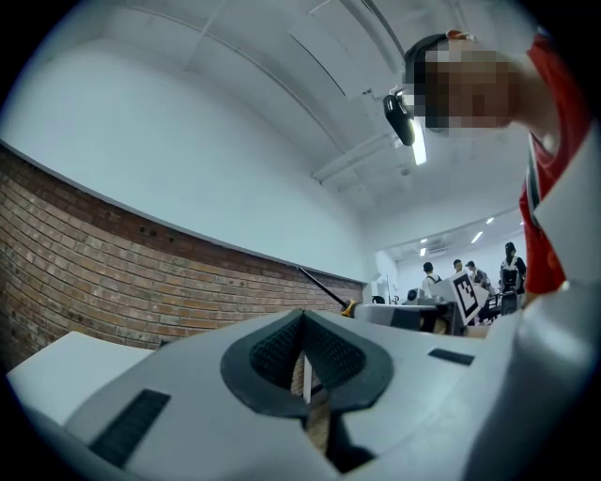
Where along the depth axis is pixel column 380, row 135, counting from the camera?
Close to 1.5 meters.
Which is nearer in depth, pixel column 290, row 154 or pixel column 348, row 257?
Going with pixel column 290, row 154.
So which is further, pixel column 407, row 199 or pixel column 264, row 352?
pixel column 407, row 199
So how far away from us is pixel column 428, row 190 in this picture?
I'd estimate 2.4 meters.
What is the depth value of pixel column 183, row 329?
Approximately 0.6 meters.
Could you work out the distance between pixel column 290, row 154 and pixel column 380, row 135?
Around 1.2 meters, point to point.
